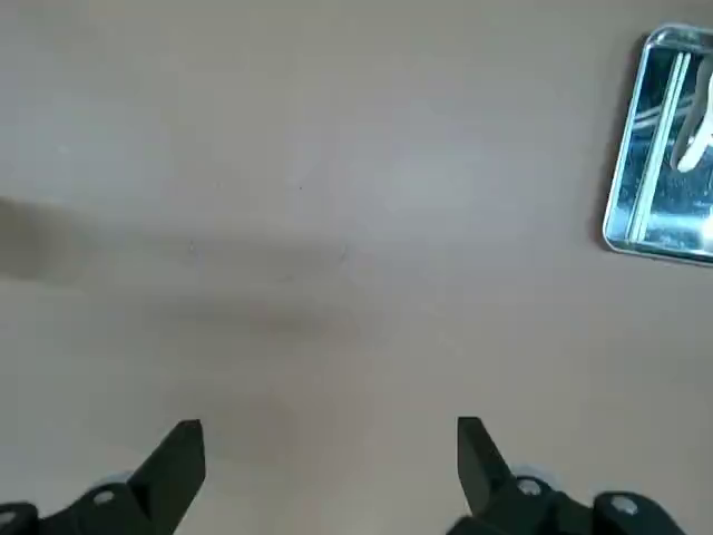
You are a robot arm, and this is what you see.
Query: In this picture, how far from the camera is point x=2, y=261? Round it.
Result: about 55 cm
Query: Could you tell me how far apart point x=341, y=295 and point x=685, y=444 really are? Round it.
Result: about 51 cm
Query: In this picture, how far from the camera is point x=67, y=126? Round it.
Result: about 53 cm
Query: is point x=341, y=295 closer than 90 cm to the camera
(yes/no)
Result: yes
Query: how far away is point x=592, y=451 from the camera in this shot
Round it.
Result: about 58 cm
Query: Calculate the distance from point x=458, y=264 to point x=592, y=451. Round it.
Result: about 32 cm
